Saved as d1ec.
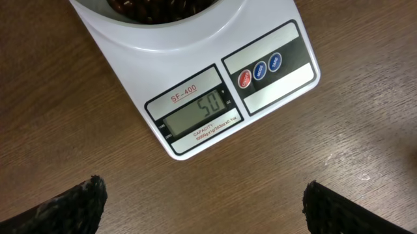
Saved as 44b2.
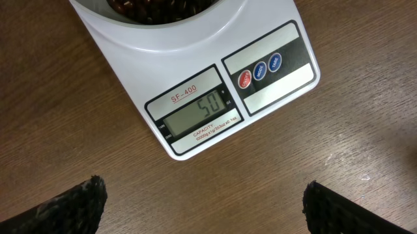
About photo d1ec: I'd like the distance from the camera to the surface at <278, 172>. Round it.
21 centimetres
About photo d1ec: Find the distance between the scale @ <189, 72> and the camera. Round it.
17 centimetres
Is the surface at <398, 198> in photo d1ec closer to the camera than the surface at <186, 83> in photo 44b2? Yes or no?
No
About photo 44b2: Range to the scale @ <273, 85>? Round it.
18 centimetres
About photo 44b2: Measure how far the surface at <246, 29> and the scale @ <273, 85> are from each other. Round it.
5 centimetres
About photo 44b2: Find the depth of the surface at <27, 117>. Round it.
19 centimetres
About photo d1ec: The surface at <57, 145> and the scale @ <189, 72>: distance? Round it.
14 centimetres
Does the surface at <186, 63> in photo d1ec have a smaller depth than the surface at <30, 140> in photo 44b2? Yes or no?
Yes
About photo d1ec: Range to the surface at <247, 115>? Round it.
19 centimetres
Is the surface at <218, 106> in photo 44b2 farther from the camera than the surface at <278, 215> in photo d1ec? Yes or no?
No
